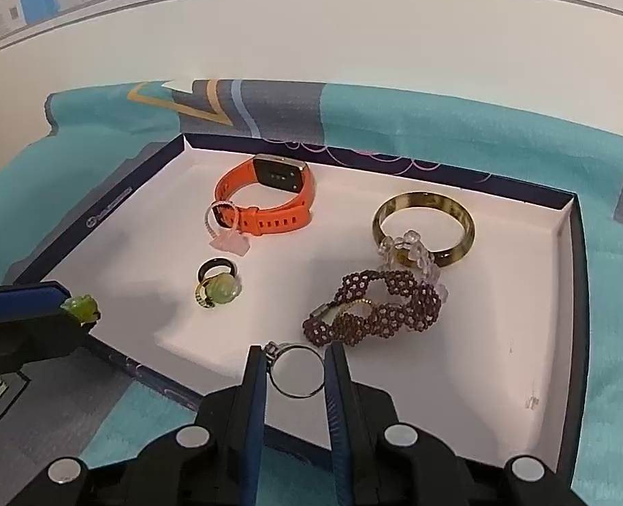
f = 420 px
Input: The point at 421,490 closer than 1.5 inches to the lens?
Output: nope
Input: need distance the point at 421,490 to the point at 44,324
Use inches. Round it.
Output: 5 inches
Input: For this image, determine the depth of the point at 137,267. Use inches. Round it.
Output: 10 inches
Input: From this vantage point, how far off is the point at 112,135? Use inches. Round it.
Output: 18 inches
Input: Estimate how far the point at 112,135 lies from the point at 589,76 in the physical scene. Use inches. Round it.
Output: 19 inches
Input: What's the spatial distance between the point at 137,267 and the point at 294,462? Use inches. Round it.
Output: 6 inches
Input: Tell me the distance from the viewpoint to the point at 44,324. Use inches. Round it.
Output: 5 inches
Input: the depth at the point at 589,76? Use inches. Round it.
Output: 9 inches
